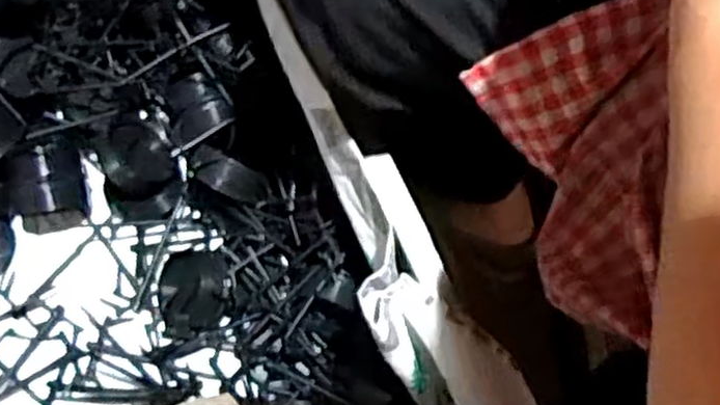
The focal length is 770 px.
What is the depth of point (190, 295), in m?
0.664
